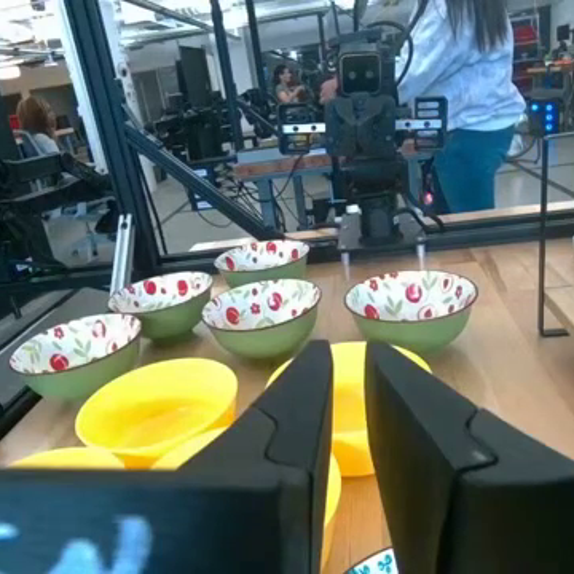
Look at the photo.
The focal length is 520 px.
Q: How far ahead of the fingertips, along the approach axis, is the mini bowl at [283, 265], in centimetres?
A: 42.1 cm forward.
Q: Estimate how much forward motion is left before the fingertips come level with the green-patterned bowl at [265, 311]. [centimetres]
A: Roughly 36.3 cm.
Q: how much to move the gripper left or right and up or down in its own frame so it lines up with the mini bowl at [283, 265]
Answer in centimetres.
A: The sideways and vertical offset from the gripper's axis to the mini bowl at [283, 265] is 3.2 cm to the left and 12.1 cm down.
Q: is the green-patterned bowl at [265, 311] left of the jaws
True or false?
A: true
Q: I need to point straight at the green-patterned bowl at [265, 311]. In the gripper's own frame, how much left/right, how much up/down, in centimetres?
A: The gripper should go 4.7 cm to the left and 14.8 cm down.
